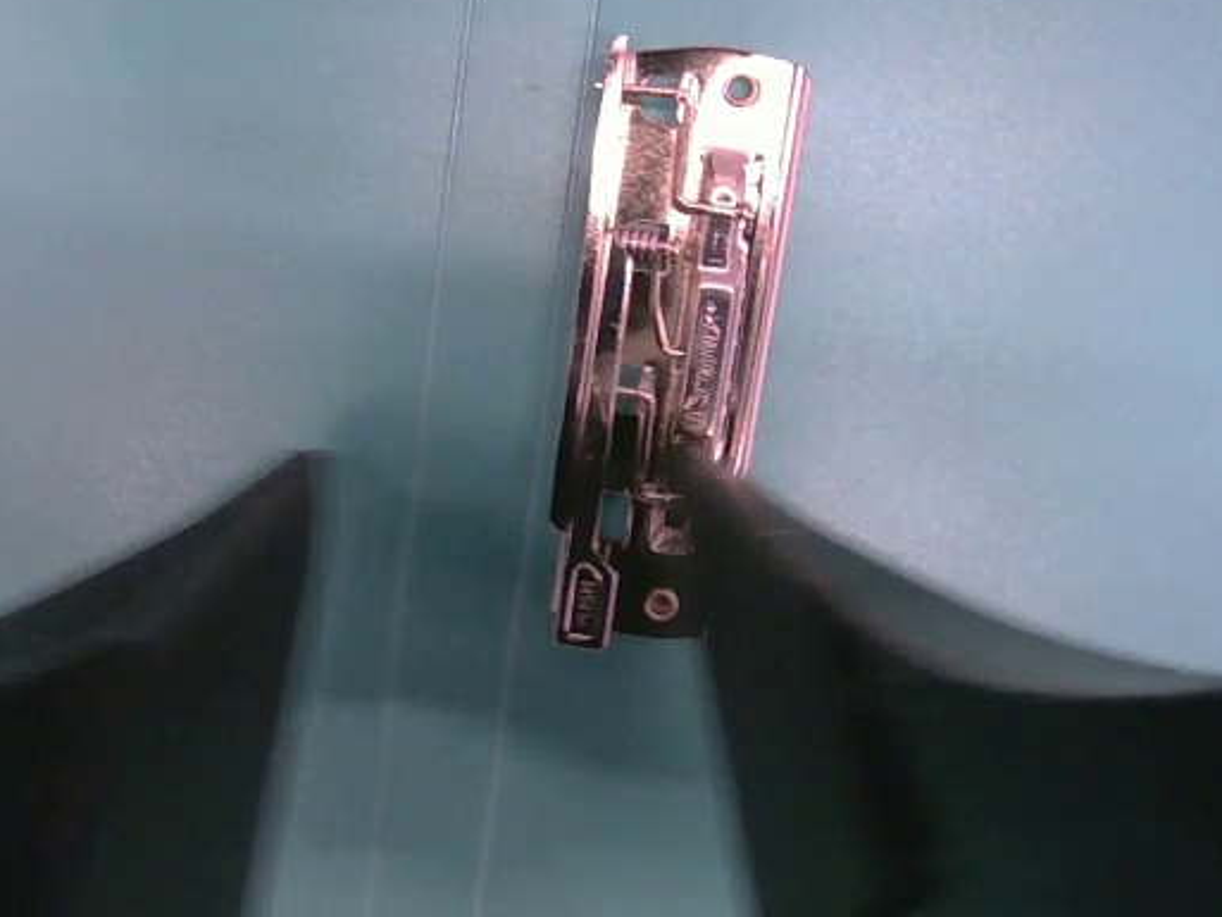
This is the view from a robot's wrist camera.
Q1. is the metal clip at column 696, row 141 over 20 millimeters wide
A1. yes

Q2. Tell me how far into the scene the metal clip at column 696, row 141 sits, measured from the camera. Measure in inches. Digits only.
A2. 6.0

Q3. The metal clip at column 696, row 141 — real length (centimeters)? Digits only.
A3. 9.8

